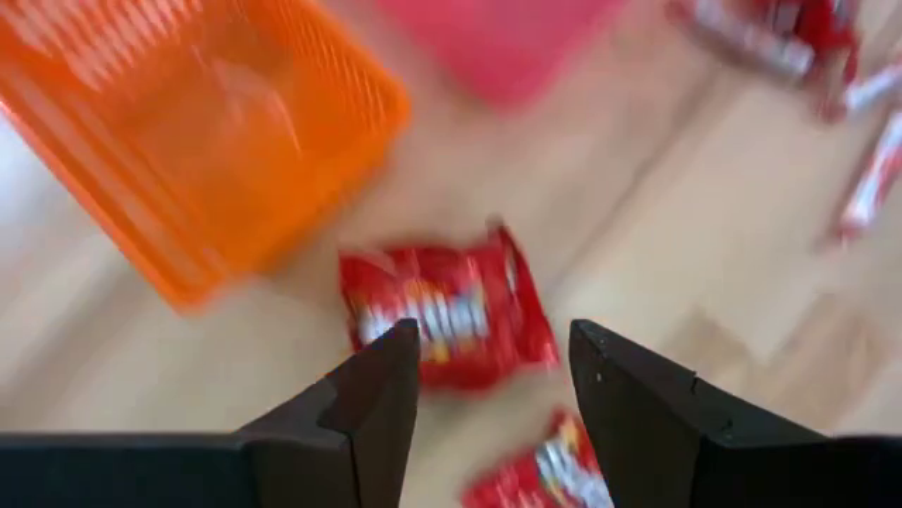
| sensor-to-red packet seen at (444, 306) distance (centimeters) | 19.1 |
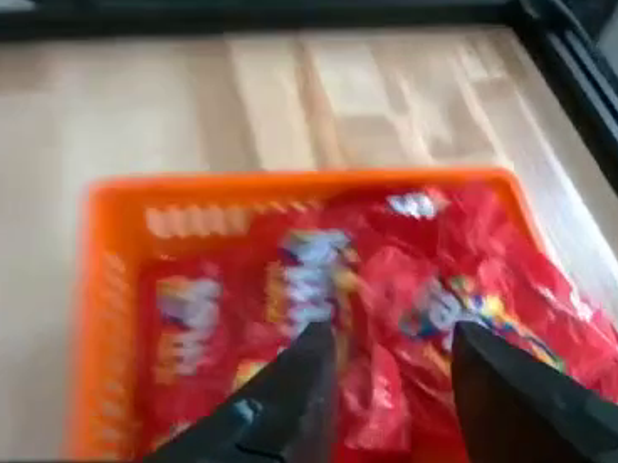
| sensor-to-orange basket seen at (115, 346) distance (centimeters) | 16.0 |
